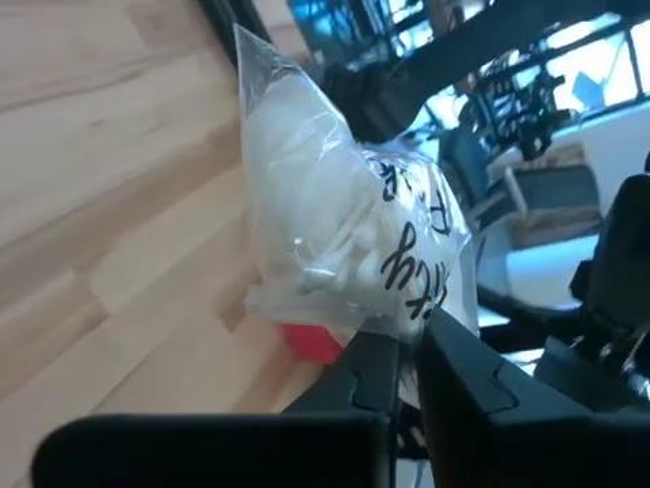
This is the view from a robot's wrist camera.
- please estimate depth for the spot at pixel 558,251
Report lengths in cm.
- 441.6 centimeters
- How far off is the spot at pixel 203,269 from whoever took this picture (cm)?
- 43.6 centimeters
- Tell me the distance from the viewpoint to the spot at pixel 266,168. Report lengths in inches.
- 4.0 inches
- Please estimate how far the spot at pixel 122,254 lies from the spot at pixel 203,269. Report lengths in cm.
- 7.9 centimeters
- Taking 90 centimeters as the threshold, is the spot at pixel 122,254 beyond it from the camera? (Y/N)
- N
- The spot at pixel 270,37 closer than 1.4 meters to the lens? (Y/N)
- Y
